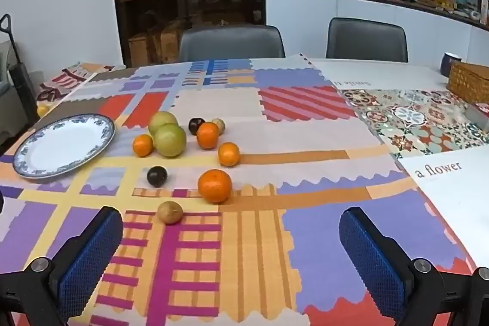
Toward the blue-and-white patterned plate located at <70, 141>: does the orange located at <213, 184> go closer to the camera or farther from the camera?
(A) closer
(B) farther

(B) farther

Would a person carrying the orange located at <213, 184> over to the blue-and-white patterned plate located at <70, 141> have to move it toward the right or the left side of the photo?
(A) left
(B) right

(A) left

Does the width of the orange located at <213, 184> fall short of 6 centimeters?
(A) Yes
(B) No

(A) Yes

